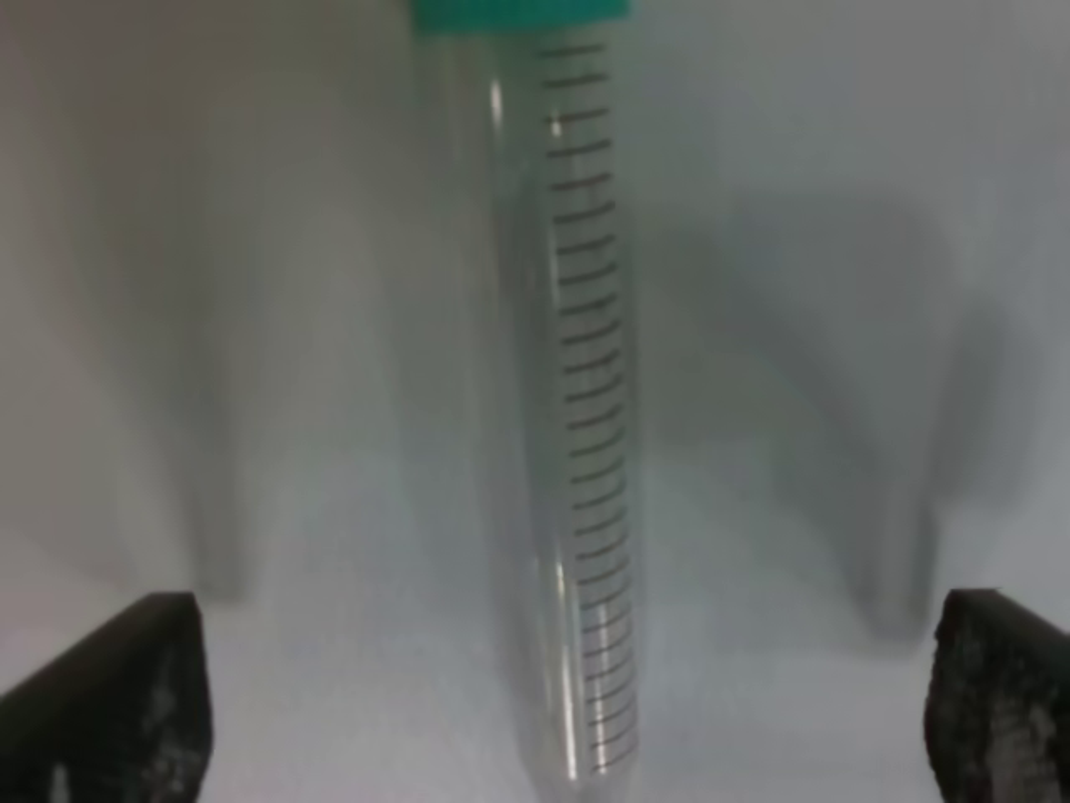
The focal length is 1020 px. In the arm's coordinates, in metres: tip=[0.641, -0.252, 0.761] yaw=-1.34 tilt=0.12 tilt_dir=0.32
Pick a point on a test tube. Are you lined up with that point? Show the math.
Test tube: pixel (560, 385)
Going straight down, the gripper lands at: (555, 593)
Offset right in the image ≈ 0.001 m
Offset up in the image ≈ 0.029 m
Image right, in the arm's axes = (cos(yaw), sin(yaw)) = (cos(-1.34), sin(-1.34)) = (0.229, -0.973)
Image up, in the arm's axes = (-sin(yaw), cos(yaw)) = (0.973, 0.229)
Move = offset right · image right + offset up · image up = 0.001 · (0.229, -0.973) + 0.029 · (0.973, 0.229) = (0.028, 0.006) m
New position = tip + move = (0.641, -0.252) + (0.028, 0.006) = (0.669, -0.246) m
Distance to move = √(0.028² + 0.006²) = 0.029 m
Lined up (within 0.02 m)? 0.029 ≥ 0.02, so no
